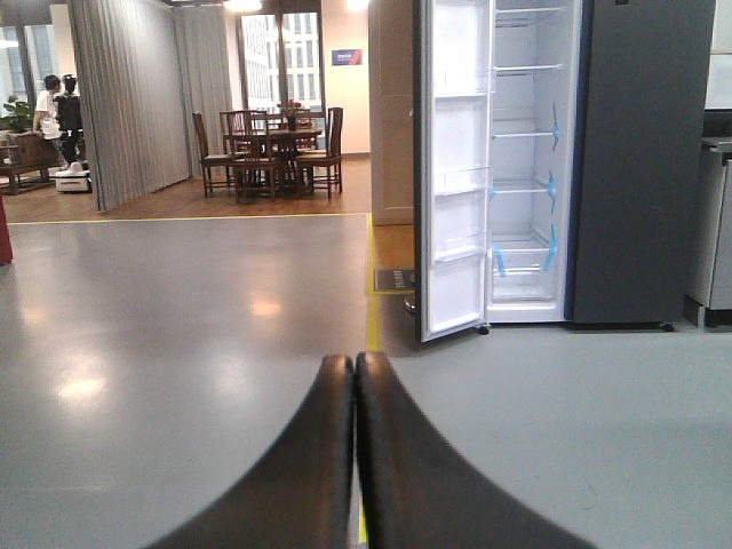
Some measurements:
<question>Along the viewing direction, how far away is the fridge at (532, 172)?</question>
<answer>286 cm</answer>
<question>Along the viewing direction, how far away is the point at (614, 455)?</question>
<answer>164 cm</answer>
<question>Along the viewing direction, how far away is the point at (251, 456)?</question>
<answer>170 cm</answer>
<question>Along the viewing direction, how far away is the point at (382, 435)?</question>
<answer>8 cm</answer>
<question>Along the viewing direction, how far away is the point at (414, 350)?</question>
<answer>238 cm</answer>
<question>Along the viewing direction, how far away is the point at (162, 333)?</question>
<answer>269 cm</answer>
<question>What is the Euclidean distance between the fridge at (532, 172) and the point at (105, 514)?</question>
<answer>234 cm</answer>
